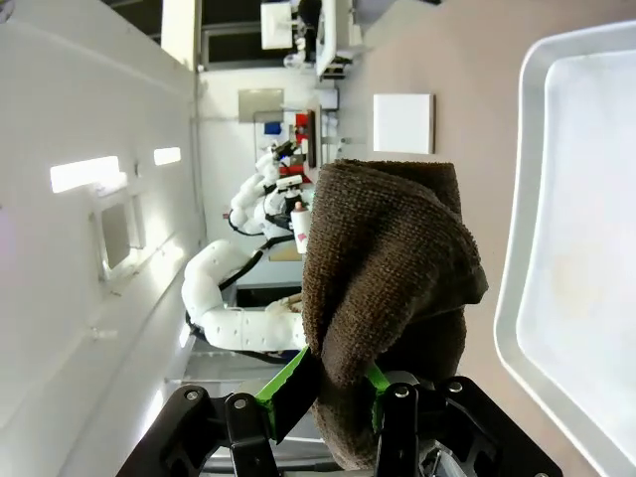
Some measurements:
Of point (x=64, y=422) and point (x=75, y=253), the one with the larger depth is point (x=75, y=253).
From the viewpoint of this photo, point (x=65, y=387) is 1.8 m away.
Point (x=84, y=34) sits 2.1 m from the camera.
Measured from the camera, point (x=10, y=225) is 1.5 m away.
